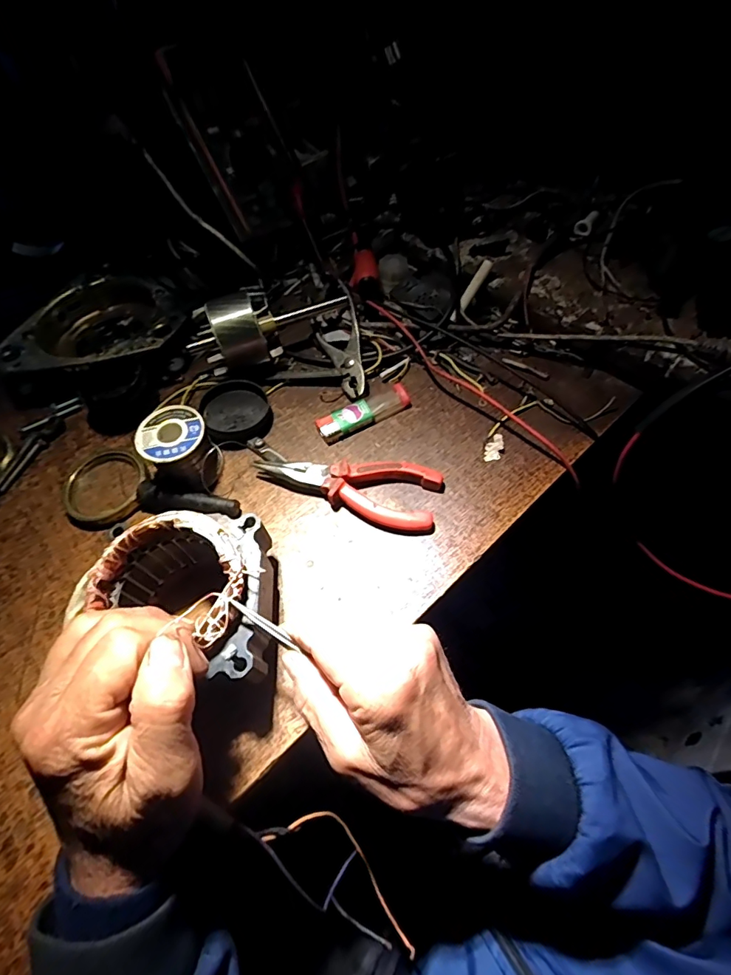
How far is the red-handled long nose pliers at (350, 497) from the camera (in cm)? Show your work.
Edges: (256, 469), (429, 512)
Physical span across the view ≈ 14.0 cm
Apparent span = √((429 − 256)² + (512 − 469)²) = 178 px
Focal length ≈ 470 px
Distance from the camera = focal length × physical span / apparent span = 470 × 14.0 / 178 = 37.0 cm
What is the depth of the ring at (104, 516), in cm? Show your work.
Edges: (68, 478), (146, 478)
Physical span across the view ≈ 6.4 cm
Apparent span = 146 − 68 = 78 px
Distance from the camera = focal length × physical span / apparent span = 470 × 6.4 / 78 = 38.6 cm
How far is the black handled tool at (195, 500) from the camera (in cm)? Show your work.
Edges: (136, 491), (240, 516)
Physical span across the view ≈ 8.5 cm
Apparent span = √((240 − 136)² + (516 − 491)²) = 107 px
Distance from the camera = focal length × physical span / apparent span = 470 × 8.5 / 107 = 37.3 cm
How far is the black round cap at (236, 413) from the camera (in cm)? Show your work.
Edges: (199, 412), (273, 412)
Physical span across the view ≈ 6.4 cm
Apparent span = 273 − 199 = 74 px
Distance from the camera = focal length × physical span / apparent span = 470 × 6.4 / 74 = 40.6 cm
